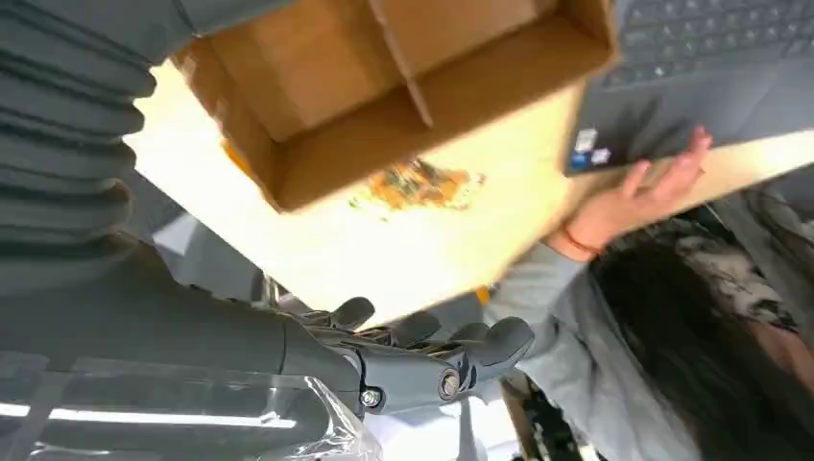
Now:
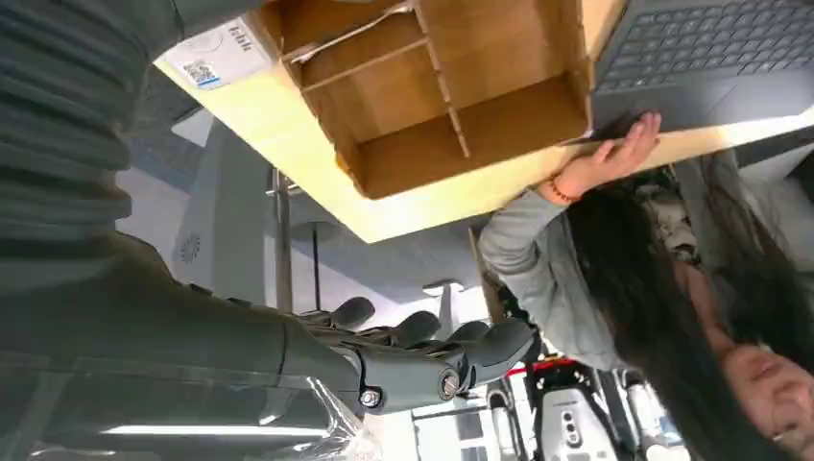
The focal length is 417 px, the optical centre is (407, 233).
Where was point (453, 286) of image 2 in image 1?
[469, 396]
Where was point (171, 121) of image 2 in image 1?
[151, 225]
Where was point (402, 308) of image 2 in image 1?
[414, 426]
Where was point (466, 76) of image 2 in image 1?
[419, 20]
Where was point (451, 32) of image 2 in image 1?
out of view
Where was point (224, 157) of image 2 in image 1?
[201, 257]
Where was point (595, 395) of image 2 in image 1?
out of view
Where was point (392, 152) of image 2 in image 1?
[321, 145]
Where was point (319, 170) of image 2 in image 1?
[260, 224]
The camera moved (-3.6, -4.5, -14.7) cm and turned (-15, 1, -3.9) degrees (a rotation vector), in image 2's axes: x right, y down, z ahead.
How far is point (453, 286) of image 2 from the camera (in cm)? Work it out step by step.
In image 1: (469, 396)
Lens distortion: small
With the camera's turn undone = (469, 396) rotated by (15, -1, 3.9) degrees = (451, 283)
Parallax in y = 283 − 286 = -3 px, too small to triangulate
Depth by eye ≈ 327.2 cm
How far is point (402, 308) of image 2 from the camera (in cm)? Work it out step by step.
In image 1: (414, 426)
Lens distortion: small
With the camera's turn undone = (414, 426) rotated by (15, -1, 3.9) degrees = (398, 305)
Parallax in x = 398 − 402 = -4 px, too small to triangulate
Depth by eye ≈ 353.9 cm
